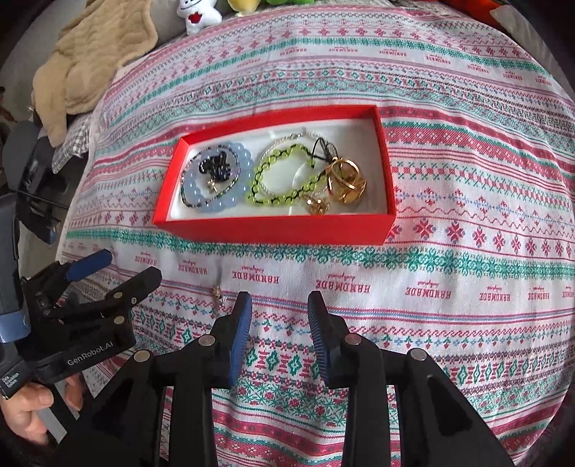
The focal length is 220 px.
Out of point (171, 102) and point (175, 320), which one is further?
point (171, 102)

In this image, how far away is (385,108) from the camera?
0.585 feet

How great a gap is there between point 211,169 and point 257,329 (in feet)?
0.44

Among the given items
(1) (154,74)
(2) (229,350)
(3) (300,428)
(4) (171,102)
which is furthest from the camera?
(1) (154,74)

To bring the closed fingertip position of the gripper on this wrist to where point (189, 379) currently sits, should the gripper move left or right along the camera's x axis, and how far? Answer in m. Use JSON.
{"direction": "left", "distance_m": 0.030}

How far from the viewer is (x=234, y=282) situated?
188 mm

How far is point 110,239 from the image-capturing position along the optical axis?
23.9 cm

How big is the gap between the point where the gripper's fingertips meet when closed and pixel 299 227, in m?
0.05

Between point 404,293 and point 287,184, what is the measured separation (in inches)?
4.72

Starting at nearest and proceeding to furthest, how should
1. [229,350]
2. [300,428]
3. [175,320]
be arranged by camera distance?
[229,350] → [300,428] → [175,320]

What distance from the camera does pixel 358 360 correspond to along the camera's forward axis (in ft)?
0.22

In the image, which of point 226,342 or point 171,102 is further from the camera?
point 171,102

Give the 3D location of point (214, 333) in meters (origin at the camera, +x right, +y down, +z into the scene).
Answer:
(-0.028, 0.038, 0.084)

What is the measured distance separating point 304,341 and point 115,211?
0.959ft

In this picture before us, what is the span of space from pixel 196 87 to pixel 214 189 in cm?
22.8

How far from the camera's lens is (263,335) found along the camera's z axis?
0.549ft

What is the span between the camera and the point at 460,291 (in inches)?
5.05

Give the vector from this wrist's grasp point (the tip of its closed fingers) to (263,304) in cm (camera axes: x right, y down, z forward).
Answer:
(-1.5, 1.4, 4.8)

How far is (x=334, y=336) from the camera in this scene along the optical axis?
8.0cm

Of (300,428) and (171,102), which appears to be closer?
(300,428)

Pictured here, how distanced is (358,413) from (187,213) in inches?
7.05

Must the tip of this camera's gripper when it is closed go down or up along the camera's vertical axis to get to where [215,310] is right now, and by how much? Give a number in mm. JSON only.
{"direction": "down", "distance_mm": 25}

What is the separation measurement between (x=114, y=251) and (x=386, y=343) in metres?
0.32

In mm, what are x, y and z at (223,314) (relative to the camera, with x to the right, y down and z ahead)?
(-51, 63, 184)

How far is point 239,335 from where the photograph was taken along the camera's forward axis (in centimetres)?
8.6

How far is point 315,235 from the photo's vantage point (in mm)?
153

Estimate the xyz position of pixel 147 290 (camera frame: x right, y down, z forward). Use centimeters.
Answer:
(-10.2, 3.6, 14.5)
